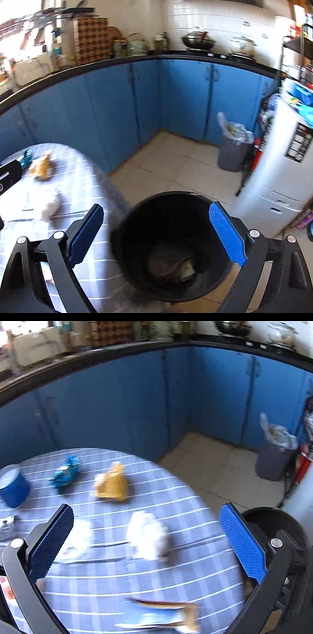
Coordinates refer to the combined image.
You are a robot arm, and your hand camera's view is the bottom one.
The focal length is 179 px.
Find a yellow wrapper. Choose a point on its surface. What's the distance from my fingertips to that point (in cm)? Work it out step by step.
Where the fingertips would meet: at (145, 504), depth ≈ 13.1 cm
Yellow wrapper: at (112, 486), depth ≈ 27.4 cm
Forward = object depth - fingertip depth = 27.4 - 13.1 = 14.3 cm
Right of the fingertips ≈ -5.2 cm
Down from the fingertips ≈ 0.9 cm
Total distance = sqrt(forward^2 + right^2 + down^2) = sqrt(14.3^2 + (-5.2)^2 + 0.9^2) = 15.2 cm
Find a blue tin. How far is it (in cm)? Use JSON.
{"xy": [13, 484], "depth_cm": 26.2}
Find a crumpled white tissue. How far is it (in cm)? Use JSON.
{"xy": [147, 534], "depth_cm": 20.3}
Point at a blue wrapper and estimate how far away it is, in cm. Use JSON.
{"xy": [65, 473], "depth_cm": 30.8}
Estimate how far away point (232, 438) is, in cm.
130.1
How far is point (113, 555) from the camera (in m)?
0.209
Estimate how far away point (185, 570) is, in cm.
18.6
